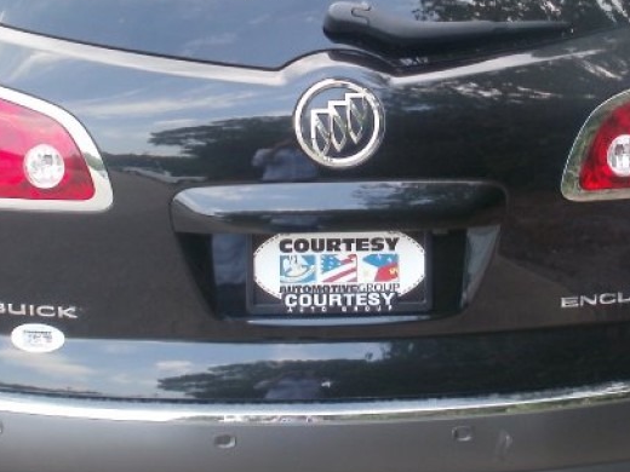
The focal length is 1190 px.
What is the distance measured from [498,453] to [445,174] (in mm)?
581

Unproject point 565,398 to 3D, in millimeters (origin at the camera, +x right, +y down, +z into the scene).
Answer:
(520, 338, 2483)

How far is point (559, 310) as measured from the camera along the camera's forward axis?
98.3 inches

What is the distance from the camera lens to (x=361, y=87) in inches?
92.7

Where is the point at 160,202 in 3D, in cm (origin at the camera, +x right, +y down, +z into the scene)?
(-31, -7, 239)

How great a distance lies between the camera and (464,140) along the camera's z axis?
2.40 meters

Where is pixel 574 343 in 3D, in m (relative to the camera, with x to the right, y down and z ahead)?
(0.55, 0.23, 2.52)

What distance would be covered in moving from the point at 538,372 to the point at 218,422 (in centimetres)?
67

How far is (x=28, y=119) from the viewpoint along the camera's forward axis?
7.86ft

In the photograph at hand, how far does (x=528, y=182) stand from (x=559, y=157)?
8cm

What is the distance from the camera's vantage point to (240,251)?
2.42m

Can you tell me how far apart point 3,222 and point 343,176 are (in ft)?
2.29

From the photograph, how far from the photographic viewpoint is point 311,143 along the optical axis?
7.69 ft

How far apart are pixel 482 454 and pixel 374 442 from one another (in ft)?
0.75

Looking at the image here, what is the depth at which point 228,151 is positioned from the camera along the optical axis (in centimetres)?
236

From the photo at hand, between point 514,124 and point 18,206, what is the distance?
40.1 inches

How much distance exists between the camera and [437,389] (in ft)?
8.07

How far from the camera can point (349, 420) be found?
2.40 m
